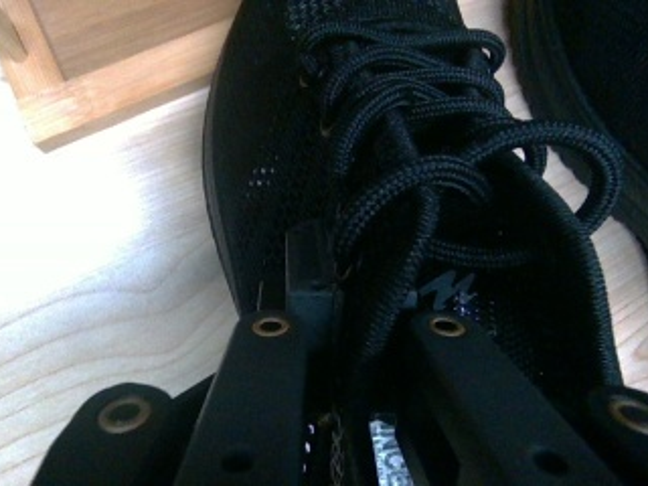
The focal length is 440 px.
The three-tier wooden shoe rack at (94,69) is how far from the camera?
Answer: 17.7 centimeters
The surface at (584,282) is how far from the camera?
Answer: 8.7 centimeters
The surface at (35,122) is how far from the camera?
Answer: 16.7 centimeters
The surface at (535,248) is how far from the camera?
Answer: 9.4 centimeters
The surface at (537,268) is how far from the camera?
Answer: 9.5 centimeters
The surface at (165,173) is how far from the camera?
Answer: 18.0 centimeters
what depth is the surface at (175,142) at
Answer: 18.3 centimeters
